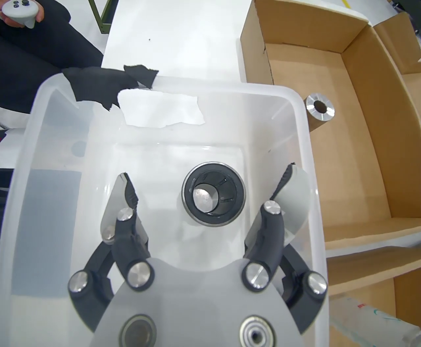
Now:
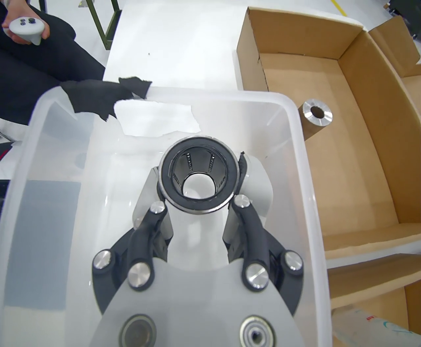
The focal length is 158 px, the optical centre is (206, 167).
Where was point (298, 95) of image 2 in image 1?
[301, 88]
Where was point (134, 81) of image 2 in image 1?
[140, 70]
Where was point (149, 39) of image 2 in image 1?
[150, 24]
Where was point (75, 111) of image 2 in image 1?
[77, 99]
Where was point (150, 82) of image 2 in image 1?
[156, 72]
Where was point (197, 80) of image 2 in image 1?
[199, 69]
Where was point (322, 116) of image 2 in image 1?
[324, 111]
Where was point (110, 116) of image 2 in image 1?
[113, 105]
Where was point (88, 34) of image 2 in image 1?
[82, 17]
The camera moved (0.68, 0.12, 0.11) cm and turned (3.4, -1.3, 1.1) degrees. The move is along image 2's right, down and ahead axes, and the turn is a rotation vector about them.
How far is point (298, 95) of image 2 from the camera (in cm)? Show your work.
Match in image 1: (301, 88)
Lens distortion: too large to triangulate
Depth ≈ 24.4 cm
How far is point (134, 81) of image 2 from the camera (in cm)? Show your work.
Match in image 1: (140, 70)
Lens distortion: small
Corrected for the turn = (140, 70) rotated by (-3.4, 1.3, -1.1) degrees = (145, 84)
Parallax in x = 145 - 134 = 11 px
Pixels from centre = 145 - 206 = -61 px
Depth = (focal length · move right - pixels from centre · move ahead) / parallax = (158 · 0.68 - (-61) · 0.11) / 11 = (107.44 - (-6.71)) / 11 = 114.15 / 11 = 10.4 cm
